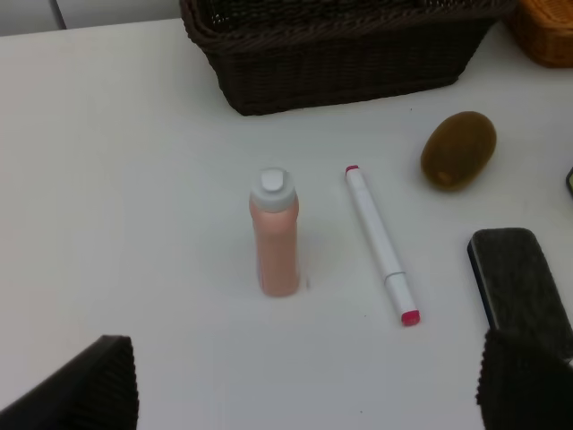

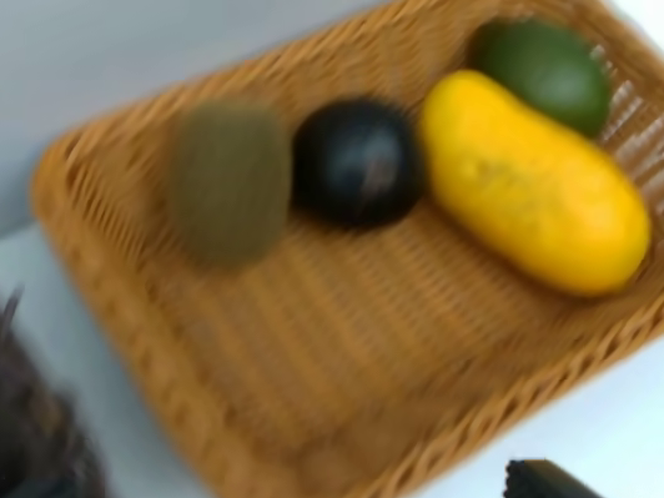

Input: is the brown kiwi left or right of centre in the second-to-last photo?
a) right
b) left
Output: a)
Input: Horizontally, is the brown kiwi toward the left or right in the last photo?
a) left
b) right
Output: a)
